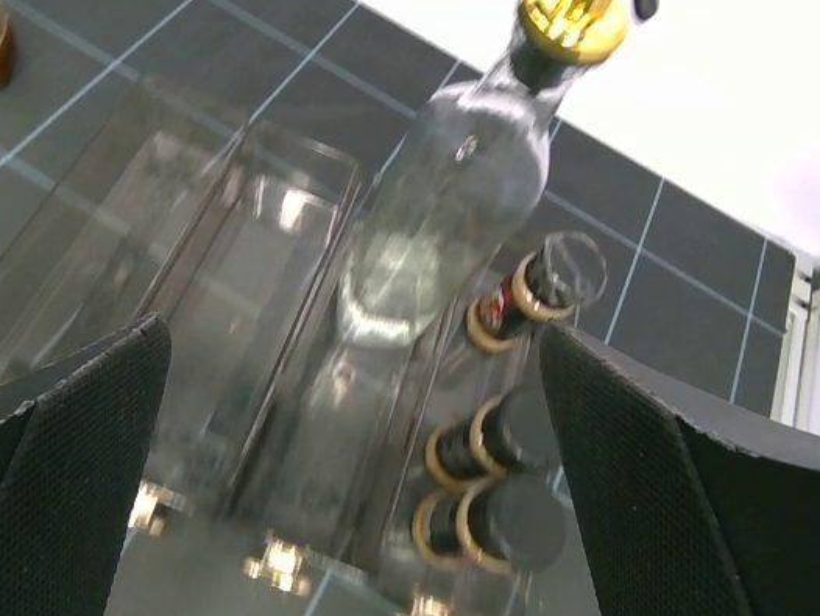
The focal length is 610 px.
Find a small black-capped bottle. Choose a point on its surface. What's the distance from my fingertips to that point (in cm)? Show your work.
Where the fingertips would meet: pixel (352, 332), depth ≈ 14.9 cm
Small black-capped bottle: pixel (505, 524), depth ≈ 26.8 cm
Ahead = object depth − fingertip depth = 26.8 − 14.9 = 11.9 cm
Right of the fingertips ≈ 6.5 cm
Down from the fingertips ≈ 9.9 cm
Total distance = √(ahead² + right² + down²) = √(11.9² + 6.5² + 9.9²) = 16.8 cm
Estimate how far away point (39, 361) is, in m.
0.354
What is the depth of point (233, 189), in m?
0.433
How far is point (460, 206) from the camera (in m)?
0.256
